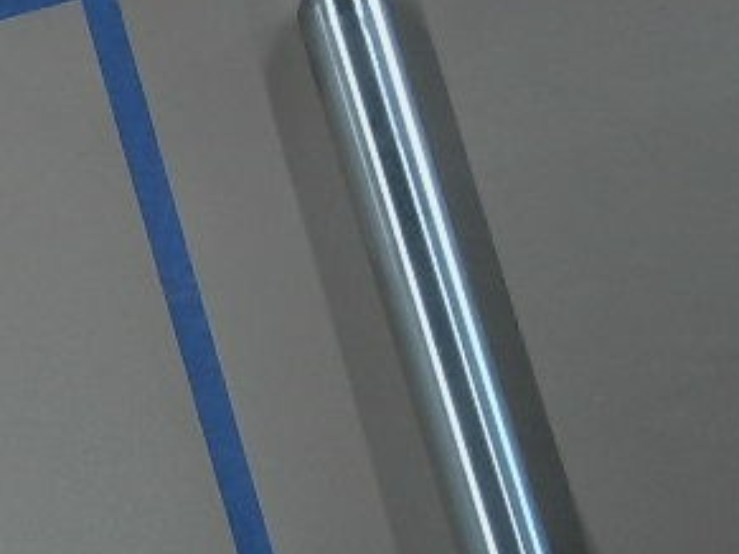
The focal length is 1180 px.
Question: what is distance of the surface at column 105, row 176 to the camera
Answer: 32.5cm

Question: Checking: how far is the surface at column 537, row 224 from my camera right now?
Answer: 34.4cm

Question: Tell me how far into the scene the surface at column 493, row 135 sits, measured from the camera.
Answer: 34.0cm

Question: How far is the surface at column 143, row 418 from me, looking through this camera?
Answer: 33.4cm

